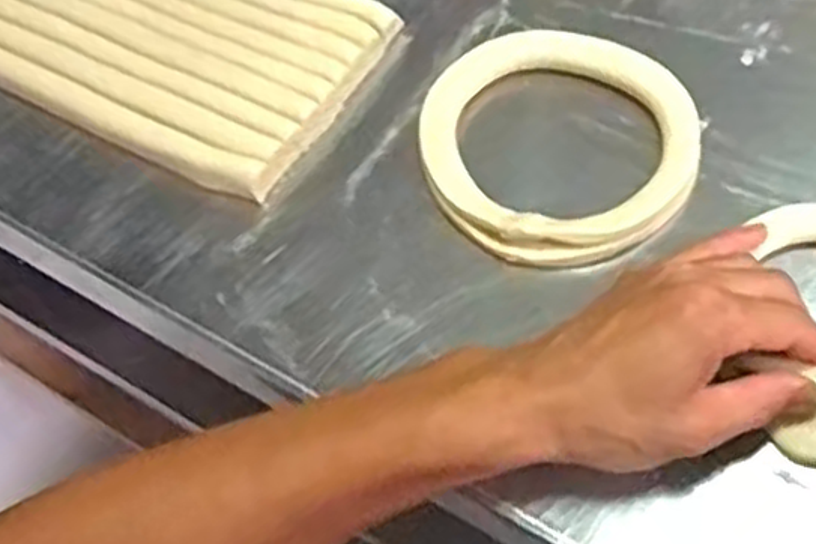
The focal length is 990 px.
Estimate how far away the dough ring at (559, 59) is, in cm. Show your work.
Endpoints: (418, 148), (702, 148)
Real span ≈ 15.4 cm
Apparent span = 702 - 418 = 284 px
Depth = focal length · real span / apparent span = 990 · 15.4 / 284 = 53.7 cm
